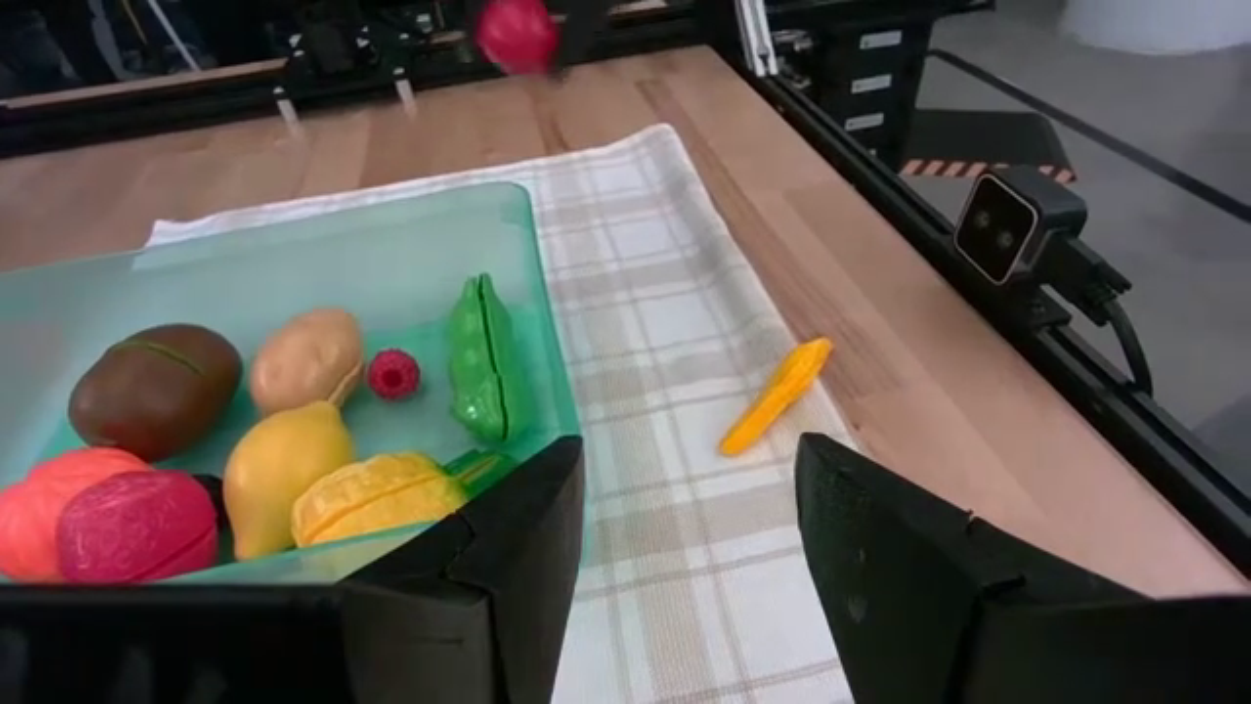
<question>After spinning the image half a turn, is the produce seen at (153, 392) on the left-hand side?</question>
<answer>no</answer>
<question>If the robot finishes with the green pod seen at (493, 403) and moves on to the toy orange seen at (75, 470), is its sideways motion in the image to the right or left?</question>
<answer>left</answer>
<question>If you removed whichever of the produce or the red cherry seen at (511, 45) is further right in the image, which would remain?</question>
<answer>the produce</answer>
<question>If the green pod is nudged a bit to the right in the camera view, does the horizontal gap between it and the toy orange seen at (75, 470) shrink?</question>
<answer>no</answer>
